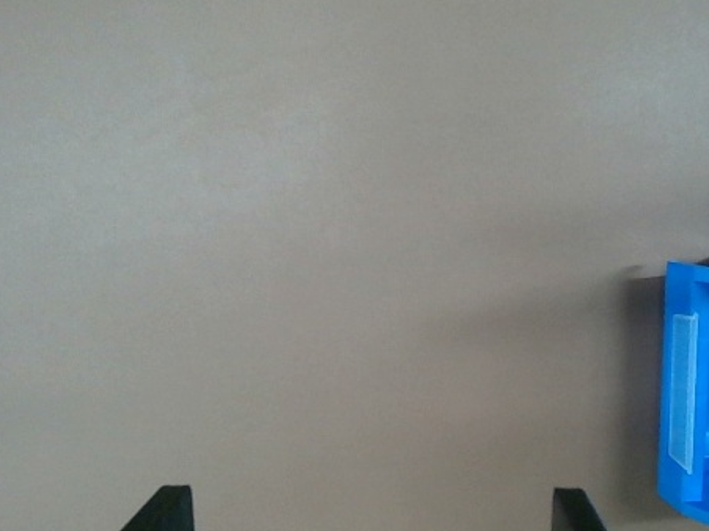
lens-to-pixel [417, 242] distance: 0.602m
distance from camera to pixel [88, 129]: 0.611m
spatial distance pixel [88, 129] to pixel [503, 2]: 0.410m
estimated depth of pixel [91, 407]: 0.647m
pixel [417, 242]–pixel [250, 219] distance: 0.165m
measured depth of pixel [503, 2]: 0.567m
